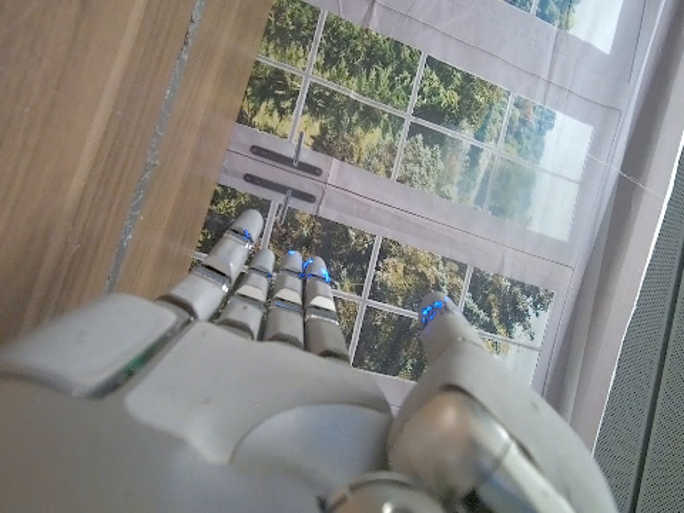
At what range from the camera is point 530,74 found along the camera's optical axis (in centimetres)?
67.3

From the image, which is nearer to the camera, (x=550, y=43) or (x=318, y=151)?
(x=318, y=151)

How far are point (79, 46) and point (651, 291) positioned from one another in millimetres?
1777

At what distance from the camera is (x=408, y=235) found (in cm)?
61.4

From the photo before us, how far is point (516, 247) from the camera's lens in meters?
0.663

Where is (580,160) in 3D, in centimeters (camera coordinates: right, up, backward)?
(50.5, 18.7, -69.5)

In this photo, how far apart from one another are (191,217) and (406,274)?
0.385 m

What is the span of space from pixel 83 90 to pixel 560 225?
0.789m

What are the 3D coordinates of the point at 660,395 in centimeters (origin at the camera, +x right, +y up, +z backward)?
(116.2, -47.1, -117.7)

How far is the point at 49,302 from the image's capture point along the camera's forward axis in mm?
189

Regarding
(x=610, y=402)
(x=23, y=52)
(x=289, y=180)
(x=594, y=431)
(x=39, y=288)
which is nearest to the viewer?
(x=23, y=52)

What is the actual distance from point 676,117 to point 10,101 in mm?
1064

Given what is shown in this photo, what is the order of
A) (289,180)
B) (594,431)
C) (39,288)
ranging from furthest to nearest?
(594,431), (289,180), (39,288)

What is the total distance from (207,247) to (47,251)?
1.181ft

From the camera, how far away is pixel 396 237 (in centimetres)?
60.9

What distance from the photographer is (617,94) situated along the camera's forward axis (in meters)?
0.716

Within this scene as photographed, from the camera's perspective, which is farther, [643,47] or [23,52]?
[643,47]

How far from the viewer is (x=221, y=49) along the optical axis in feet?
1.207

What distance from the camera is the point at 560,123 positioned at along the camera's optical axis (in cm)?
68.6

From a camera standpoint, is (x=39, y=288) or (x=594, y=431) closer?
(x=39, y=288)

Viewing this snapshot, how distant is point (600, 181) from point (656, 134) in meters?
0.161

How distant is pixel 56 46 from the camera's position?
5.74 inches

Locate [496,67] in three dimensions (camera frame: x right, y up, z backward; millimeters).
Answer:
(308, 347, -656)
